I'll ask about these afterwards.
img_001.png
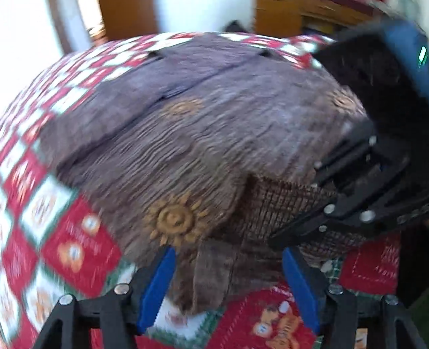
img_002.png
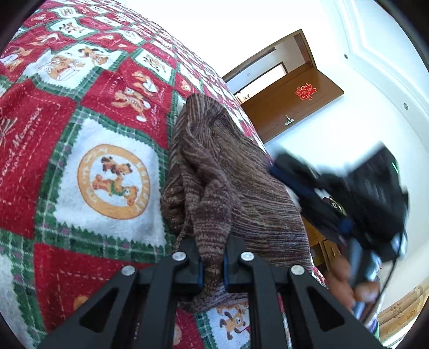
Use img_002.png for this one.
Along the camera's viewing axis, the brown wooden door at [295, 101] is 204.0 cm out.
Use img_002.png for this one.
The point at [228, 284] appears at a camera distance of 6.4 cm.
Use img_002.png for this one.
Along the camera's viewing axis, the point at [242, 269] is 7.2 cm out.
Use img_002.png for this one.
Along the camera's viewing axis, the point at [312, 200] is 14.8 cm out.
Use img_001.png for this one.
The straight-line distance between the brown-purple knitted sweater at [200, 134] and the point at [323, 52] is 16.5 cm.
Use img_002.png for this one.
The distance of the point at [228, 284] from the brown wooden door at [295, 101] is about 269.0 cm.
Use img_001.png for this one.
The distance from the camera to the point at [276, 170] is 18.8 cm.
